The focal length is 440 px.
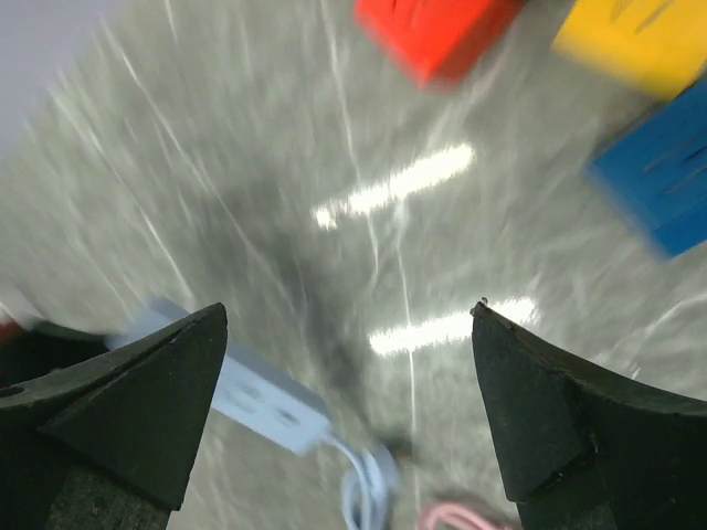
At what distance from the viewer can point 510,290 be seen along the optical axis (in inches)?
11.93

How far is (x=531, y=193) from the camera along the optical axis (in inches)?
10.96

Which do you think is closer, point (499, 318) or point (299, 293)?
point (499, 318)

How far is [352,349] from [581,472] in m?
0.317

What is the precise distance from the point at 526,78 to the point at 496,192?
71mm

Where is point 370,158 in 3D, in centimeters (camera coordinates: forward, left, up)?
(32.4, -0.7, 7.8)

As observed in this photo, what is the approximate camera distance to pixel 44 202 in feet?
1.823

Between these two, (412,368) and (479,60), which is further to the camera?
(412,368)

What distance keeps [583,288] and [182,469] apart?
10.08 inches

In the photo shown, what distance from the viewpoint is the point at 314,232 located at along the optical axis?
1.207 feet

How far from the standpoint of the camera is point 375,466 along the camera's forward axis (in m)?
0.408

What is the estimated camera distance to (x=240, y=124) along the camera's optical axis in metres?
0.372

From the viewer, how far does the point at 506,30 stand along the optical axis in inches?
10.16

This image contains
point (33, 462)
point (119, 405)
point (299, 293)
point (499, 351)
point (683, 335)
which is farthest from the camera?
point (299, 293)

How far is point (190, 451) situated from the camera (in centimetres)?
12.1

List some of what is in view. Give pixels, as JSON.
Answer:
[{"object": "strip", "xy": [260, 399]}]

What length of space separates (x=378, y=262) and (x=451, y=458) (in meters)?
0.181

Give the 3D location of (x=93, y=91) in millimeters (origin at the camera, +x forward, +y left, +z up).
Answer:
(448, 280, 179)
